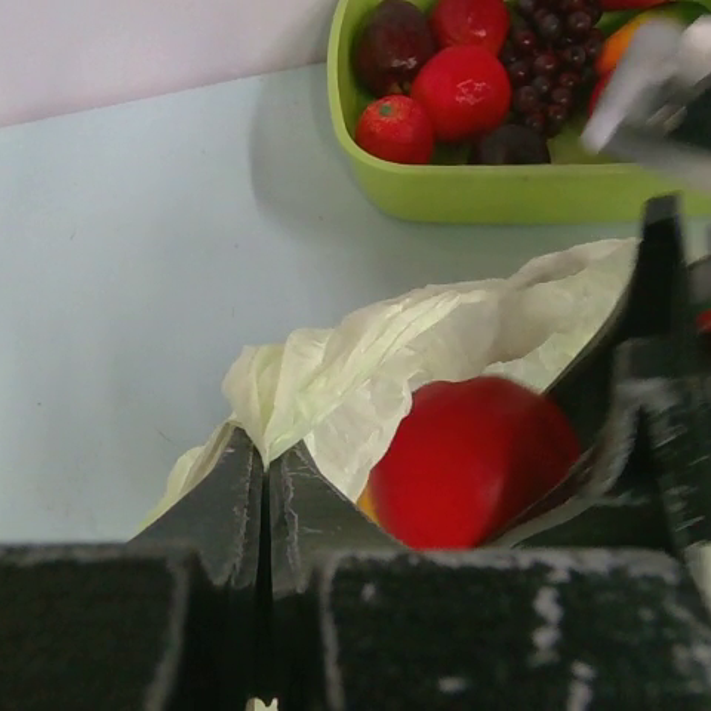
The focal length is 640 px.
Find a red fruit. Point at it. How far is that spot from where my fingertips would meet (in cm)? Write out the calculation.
Where the fingertips would meet: pixel (270, 438), depth ≈ 14.9 cm
Red fruit: pixel (462, 89), depth ≈ 50.7 cm
Forward = object depth - fingertip depth = 50.7 - 14.9 = 35.8 cm
Right of the fingertips ≈ 15.0 cm
Down from the fingertips ≈ -23.3 cm
Straight-line distance = √(forward² + right² + down²) = √(35.8² + 15.0² + (-23.3)²) = 45.3 cm
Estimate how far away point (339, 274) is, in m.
0.506
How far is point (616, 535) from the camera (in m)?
0.171
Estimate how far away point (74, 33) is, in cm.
59.2
